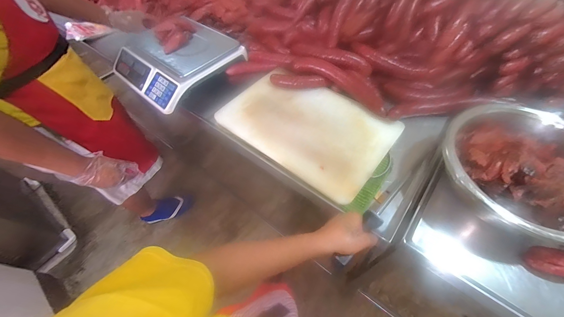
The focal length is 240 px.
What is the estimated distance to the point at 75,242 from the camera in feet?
4.438

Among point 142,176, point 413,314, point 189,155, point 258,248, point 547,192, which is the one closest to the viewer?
point 258,248

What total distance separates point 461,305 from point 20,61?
1.815 metres

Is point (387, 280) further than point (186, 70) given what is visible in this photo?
Yes

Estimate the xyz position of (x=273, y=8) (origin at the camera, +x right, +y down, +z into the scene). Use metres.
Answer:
(-0.029, -0.487, 0.768)

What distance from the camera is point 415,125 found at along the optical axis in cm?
64.6

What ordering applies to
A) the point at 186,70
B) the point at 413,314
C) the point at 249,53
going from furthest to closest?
1. the point at 413,314
2. the point at 249,53
3. the point at 186,70

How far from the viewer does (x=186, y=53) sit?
0.755 meters

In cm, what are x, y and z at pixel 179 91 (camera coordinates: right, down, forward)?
(-29.5, -19.4, 68.4)

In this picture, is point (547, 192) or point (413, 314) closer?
point (547, 192)

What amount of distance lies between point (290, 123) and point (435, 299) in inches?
44.38

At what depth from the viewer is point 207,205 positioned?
1.461m

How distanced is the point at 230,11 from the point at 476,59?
0.833 metres

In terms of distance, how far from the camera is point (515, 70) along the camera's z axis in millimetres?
607

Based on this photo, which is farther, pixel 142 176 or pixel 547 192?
pixel 142 176

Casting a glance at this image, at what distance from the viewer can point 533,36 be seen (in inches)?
22.25

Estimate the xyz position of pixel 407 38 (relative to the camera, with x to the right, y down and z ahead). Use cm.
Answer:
(35.2, -33.8, 66.9)

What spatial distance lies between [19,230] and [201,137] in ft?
3.170

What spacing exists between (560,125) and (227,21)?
3.322 ft

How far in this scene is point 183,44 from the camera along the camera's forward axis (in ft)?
2.483

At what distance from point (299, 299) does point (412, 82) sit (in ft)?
3.503

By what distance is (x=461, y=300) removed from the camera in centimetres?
109.5

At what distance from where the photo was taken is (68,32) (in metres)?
1.005
